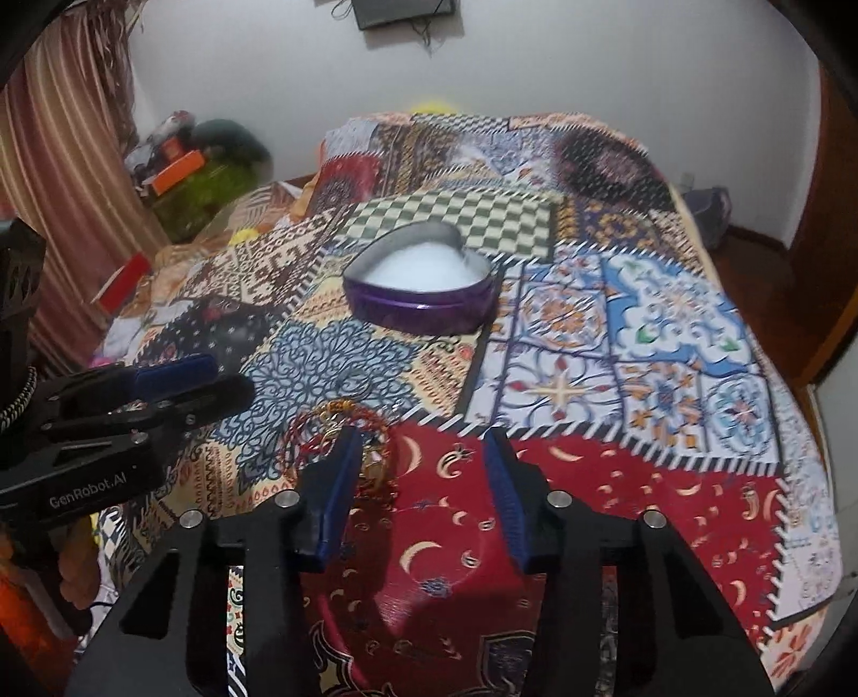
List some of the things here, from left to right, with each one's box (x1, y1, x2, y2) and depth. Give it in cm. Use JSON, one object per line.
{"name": "patchwork bedspread", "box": [99, 114, 841, 697], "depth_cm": 18.4}
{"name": "orange box", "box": [151, 150, 205, 196], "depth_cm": 106.0}
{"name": "red beaded bracelet", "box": [278, 399, 396, 499], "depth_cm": 15.8}
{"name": "purple heart-shaped box", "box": [343, 221, 499, 336], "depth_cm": 20.2}

